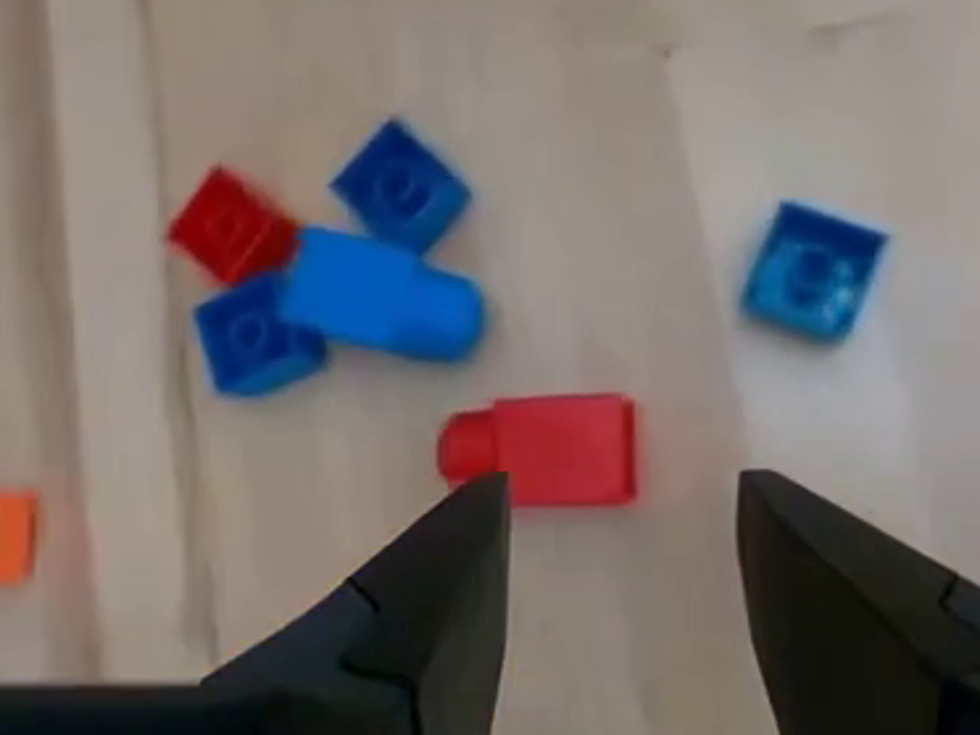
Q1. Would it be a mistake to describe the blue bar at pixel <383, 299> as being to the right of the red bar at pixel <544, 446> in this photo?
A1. Yes

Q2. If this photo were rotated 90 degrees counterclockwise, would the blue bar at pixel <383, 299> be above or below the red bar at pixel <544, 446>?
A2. Below

